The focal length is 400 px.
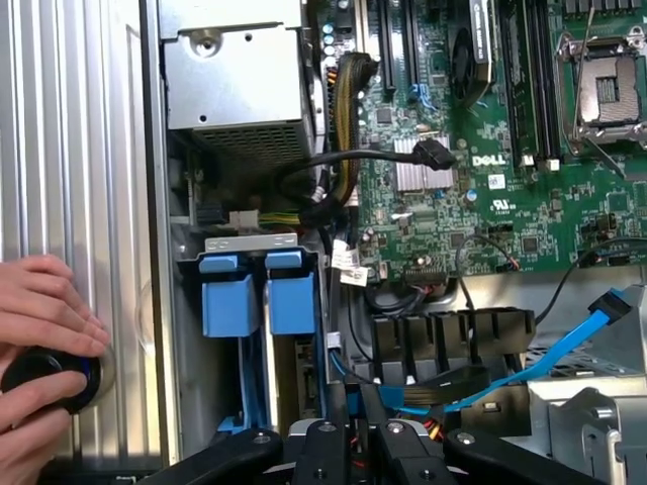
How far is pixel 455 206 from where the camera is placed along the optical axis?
324 millimetres

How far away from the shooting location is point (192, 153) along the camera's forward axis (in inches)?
8.15

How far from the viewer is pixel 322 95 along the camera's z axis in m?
0.332

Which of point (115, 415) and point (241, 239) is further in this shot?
point (115, 415)

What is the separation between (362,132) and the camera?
328 mm

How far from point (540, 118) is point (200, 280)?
28.8 centimetres

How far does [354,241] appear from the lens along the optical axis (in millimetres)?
277

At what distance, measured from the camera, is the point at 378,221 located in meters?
0.326

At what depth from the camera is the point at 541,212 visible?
32.2 centimetres

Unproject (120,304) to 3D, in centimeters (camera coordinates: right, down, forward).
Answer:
(-18.0, 5.1, 35.3)

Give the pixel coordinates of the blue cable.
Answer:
(567, 350)

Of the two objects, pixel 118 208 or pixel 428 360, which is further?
pixel 118 208

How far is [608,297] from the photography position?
219mm

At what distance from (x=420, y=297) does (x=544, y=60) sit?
0.717ft

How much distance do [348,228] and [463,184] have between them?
0.377ft

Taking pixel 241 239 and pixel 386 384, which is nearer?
pixel 241 239

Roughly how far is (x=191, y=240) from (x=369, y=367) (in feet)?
0.431

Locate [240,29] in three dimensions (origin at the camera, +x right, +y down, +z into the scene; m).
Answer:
(-0.039, -0.102, 0.184)
